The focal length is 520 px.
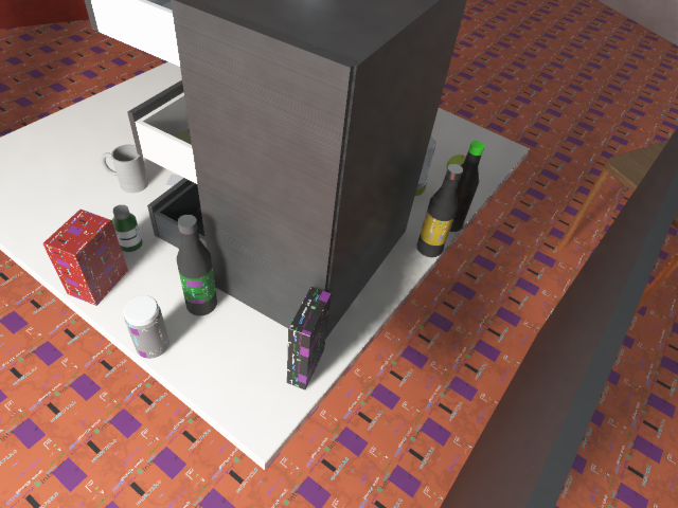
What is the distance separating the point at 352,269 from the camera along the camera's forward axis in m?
0.946

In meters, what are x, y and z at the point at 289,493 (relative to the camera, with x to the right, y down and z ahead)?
(-0.138, 0.673, 1.457)

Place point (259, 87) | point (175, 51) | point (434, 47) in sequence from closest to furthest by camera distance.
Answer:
point (259, 87) < point (175, 51) < point (434, 47)

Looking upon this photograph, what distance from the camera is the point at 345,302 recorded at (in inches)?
39.96

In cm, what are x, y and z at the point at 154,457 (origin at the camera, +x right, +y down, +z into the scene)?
(-53.0, 58.4, 148.9)

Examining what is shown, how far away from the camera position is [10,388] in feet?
5.202

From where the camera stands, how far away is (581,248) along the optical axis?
7.304ft

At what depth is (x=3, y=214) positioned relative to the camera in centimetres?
114.3

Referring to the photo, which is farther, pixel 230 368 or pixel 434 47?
pixel 230 368

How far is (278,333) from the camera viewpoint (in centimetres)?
100.2

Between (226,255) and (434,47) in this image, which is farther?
(226,255)

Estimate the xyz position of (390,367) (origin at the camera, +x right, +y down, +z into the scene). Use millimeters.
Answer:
(173, 384, 1754)

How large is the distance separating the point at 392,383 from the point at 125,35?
1.305 metres

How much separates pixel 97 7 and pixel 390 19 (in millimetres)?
435

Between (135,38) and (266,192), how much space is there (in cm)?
29.3

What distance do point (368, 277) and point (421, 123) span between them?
0.342 m

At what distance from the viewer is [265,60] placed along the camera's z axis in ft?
2.049

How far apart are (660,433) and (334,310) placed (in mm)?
1359

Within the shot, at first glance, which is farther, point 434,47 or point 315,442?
point 315,442

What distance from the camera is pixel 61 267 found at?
37.21 inches

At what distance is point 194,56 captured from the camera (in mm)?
682

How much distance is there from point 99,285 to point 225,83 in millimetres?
519

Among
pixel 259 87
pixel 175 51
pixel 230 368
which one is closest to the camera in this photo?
pixel 259 87
